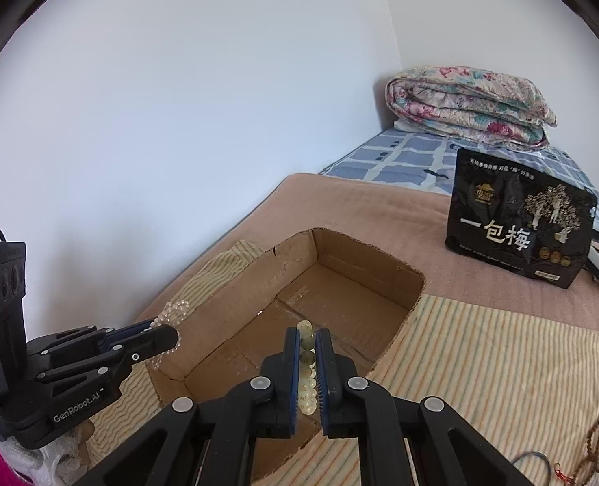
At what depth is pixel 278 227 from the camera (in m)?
0.461

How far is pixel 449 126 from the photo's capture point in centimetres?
80.5

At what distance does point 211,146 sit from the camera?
431 mm

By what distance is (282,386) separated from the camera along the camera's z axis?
0.072 meters

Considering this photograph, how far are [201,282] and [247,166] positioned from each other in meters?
0.267

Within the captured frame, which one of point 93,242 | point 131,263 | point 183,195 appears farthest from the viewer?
point 183,195

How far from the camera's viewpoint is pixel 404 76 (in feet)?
2.521

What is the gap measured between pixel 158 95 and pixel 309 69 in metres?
0.431

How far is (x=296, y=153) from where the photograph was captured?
0.622 meters

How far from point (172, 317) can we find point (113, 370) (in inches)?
2.91

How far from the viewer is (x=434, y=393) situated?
0.179 m

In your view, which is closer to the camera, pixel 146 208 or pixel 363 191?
pixel 146 208

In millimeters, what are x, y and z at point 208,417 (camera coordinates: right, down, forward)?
(-27, 50, 56)

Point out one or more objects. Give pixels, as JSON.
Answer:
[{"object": "pale bead bracelet", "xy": [307, 364]}, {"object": "pearl strand", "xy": [173, 312]}, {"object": "black bag", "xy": [520, 224]}]

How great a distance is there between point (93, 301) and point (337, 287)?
15.25 inches

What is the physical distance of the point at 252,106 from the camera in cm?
47.5

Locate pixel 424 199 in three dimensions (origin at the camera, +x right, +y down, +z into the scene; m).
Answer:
(0.243, -0.089, 0.441)

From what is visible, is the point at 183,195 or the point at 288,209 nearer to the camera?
the point at 183,195
